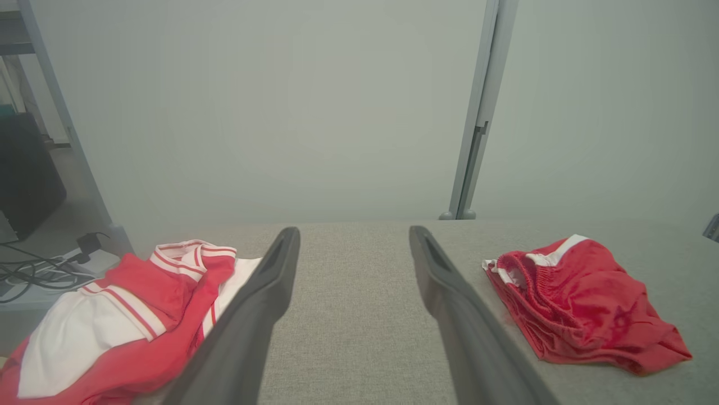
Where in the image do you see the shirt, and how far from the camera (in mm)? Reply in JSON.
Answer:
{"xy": [123, 315], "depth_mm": 258}

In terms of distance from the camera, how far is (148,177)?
0.682 m

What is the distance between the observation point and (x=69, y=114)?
0.591m

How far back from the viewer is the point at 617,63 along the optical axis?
65.9 centimetres

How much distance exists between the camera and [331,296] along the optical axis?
326mm

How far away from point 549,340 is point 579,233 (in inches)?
12.22

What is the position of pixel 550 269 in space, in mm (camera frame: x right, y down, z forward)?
(209, 78, 299)

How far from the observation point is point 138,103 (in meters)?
0.603

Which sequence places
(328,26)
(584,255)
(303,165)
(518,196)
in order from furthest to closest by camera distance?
(518,196) > (303,165) > (328,26) > (584,255)

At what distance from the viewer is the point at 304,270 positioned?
369 millimetres

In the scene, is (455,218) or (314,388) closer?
(314,388)

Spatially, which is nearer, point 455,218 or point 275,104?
point 275,104

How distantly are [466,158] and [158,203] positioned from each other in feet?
2.707

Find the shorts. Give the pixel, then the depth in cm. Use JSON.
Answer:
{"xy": [578, 303], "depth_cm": 26.9}

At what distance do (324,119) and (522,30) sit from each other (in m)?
0.505

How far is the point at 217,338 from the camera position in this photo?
0.061m

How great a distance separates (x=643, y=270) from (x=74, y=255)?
4.968 ft

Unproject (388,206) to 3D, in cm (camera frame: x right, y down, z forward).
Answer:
(8.4, 2.6, 78.9)

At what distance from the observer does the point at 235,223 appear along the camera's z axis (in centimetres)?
76.2
